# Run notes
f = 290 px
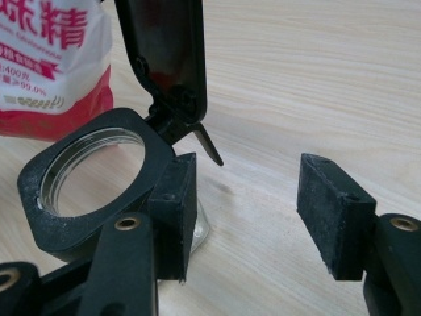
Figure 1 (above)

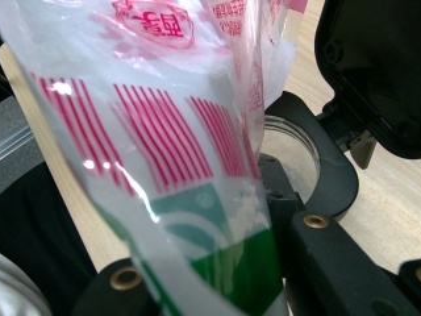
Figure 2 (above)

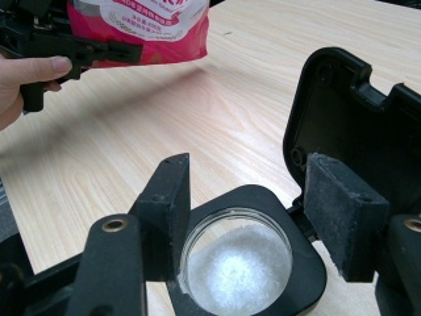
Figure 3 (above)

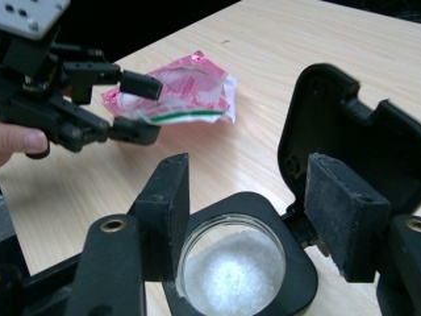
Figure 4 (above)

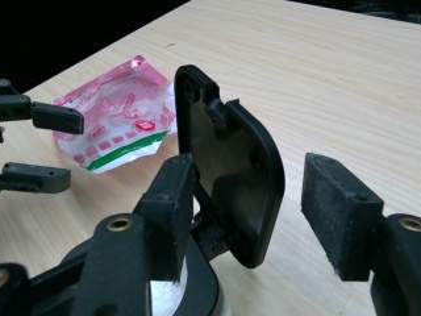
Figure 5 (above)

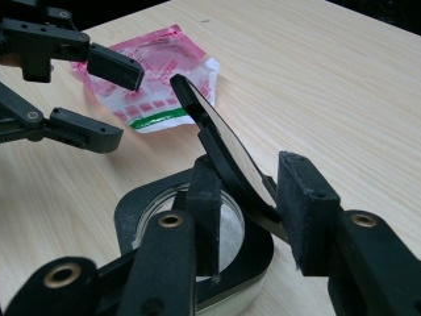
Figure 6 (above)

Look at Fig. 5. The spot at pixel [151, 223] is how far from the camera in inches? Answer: 2.8 in
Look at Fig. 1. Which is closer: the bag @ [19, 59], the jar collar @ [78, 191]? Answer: The bag
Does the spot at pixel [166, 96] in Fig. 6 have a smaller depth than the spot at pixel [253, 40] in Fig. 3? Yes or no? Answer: Yes
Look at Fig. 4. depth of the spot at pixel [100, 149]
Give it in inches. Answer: 13.9 in
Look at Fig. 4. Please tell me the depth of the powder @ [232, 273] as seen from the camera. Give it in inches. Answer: 6.1 in
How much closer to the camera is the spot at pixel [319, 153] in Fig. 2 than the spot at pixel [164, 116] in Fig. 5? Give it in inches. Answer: 6.9 in
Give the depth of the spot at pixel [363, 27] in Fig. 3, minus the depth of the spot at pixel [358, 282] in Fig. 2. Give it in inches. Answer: 14.2 in
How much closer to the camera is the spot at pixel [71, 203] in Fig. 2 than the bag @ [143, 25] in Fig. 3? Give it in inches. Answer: 2.1 in
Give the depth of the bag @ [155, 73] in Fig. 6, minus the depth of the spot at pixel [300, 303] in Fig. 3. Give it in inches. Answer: 8.4 in
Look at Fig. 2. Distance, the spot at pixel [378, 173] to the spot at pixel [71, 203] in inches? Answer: 9.7 in
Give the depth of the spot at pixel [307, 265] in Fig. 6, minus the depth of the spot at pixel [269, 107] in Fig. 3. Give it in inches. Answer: -10.2 in
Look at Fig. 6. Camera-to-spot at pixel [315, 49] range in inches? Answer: 16.0 in
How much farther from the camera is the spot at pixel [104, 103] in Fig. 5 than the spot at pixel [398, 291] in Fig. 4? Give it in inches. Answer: 10.8 in
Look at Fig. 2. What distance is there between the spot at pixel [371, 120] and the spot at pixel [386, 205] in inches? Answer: 3.8 in
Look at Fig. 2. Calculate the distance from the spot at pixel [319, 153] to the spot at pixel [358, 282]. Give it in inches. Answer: 3.2 in
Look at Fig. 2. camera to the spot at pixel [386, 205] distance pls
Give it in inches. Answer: 7.3 in
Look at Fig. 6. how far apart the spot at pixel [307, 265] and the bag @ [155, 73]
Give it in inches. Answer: 12.0 in
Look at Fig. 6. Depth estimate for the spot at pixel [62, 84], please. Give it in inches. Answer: 14.9 in
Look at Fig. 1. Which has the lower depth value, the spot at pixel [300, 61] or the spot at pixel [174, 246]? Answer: The spot at pixel [174, 246]
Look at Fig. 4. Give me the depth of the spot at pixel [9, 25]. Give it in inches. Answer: 7.1 in
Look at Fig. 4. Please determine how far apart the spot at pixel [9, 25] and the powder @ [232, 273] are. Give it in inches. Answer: 7.8 in
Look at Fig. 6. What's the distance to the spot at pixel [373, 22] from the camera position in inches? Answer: 17.8 in
